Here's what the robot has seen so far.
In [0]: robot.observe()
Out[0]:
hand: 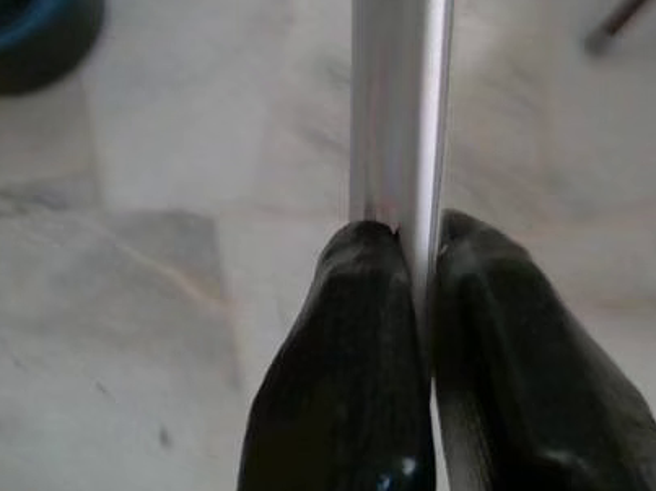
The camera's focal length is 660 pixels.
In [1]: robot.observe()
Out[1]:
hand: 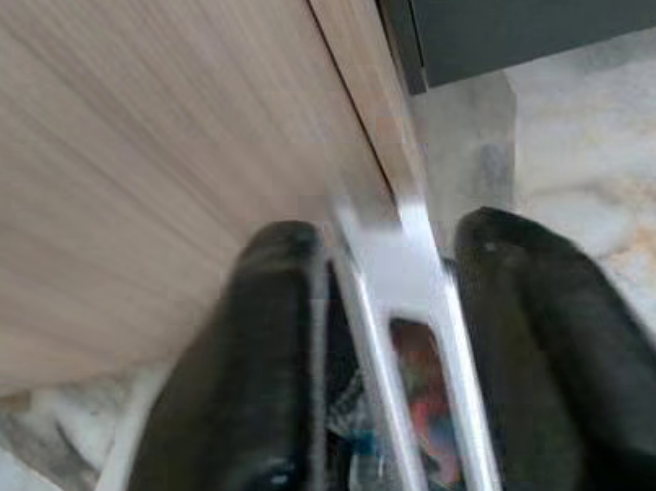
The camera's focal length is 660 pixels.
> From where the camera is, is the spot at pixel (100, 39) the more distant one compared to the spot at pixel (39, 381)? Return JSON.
{"result": false}
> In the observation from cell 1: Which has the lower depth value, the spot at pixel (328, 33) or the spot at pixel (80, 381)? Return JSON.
{"result": "spot at pixel (328, 33)"}
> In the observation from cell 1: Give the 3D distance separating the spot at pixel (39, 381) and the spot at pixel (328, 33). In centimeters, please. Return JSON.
{"result_cm": 69.6}
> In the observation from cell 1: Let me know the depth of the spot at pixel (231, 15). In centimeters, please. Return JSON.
{"result_cm": 21.8}
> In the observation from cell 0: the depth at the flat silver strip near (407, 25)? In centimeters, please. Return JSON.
{"result_cm": 8.8}
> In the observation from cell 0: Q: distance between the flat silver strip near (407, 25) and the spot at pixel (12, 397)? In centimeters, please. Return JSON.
{"result_cm": 79.1}
